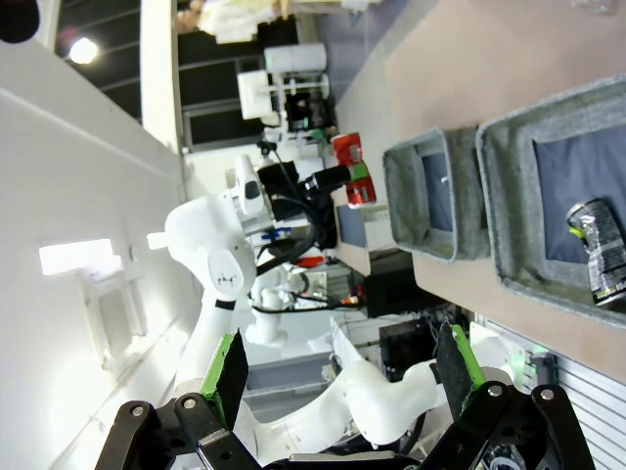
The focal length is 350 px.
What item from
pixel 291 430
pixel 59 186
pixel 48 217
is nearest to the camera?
pixel 291 430

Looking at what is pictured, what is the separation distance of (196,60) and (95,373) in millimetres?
5132

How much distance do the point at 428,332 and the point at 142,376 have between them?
2459 millimetres

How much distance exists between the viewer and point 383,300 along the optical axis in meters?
1.827

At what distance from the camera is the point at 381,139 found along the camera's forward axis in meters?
3.023

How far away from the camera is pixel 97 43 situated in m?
4.848

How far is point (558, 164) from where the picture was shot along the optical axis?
1.210 feet

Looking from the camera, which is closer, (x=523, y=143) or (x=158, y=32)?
(x=523, y=143)

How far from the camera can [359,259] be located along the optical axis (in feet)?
6.374

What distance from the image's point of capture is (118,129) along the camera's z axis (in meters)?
3.197

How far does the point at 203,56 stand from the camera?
17.397 ft

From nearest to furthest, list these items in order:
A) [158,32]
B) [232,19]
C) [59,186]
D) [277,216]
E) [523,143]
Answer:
[523,143] → [277,216] → [59,186] → [232,19] → [158,32]

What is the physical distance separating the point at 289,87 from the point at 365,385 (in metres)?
4.563

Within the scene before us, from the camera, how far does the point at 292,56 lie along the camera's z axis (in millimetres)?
4160

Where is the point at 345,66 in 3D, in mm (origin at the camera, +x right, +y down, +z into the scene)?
(387, -1948, 3618)

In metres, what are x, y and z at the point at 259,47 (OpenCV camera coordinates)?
(-0.847, -3.266, 5.355)

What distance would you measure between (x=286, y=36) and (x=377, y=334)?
194.97 inches

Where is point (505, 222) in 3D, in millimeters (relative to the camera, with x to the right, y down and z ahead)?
(263, -28, 437)

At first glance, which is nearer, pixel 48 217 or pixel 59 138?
pixel 48 217

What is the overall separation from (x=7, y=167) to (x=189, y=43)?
483.0 cm

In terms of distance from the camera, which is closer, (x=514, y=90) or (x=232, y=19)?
(x=514, y=90)

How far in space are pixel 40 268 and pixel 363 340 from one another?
247.9 centimetres

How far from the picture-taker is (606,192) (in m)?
0.299
